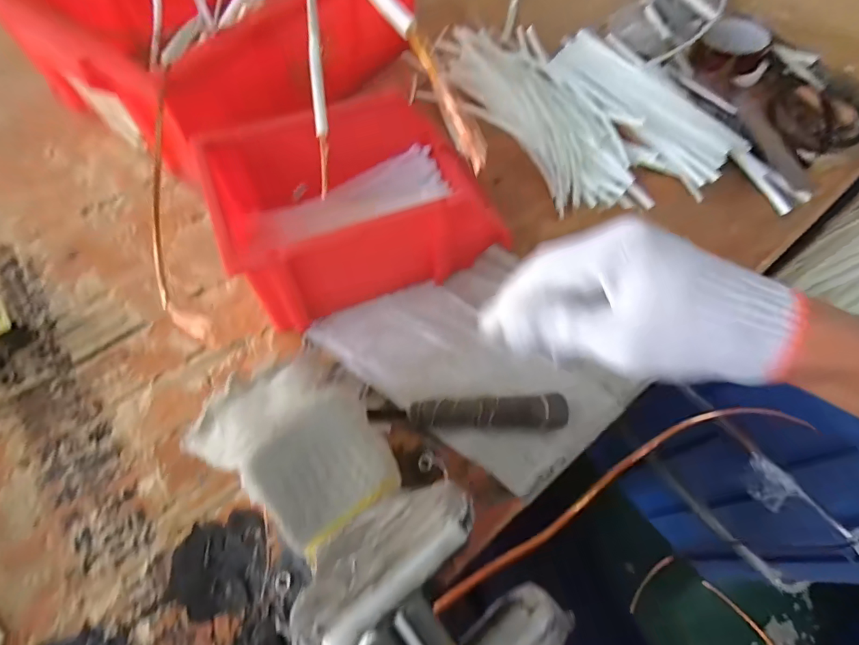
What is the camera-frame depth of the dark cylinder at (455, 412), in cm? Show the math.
Edge pixels: (367, 411), (569, 411)
Physical span across the view ≈ 17.0 cm
Span in the image = 569 − 367 = 202 px
Focal length ≈ 450 px
Depth = focal length × physical span / span in the image = 450 × 17.0 / 202 = 37.9 cm
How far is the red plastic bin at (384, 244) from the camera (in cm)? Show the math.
Edge pixels: (219, 251), (463, 162)
Physical span across the view ≈ 24.7 cm
Span in the image = √((463 − 219)² + (251 − 162)²) = 260 px
Depth = focal length × physical span / span in the image = 450 × 24.7 / 260 = 42.8 cm
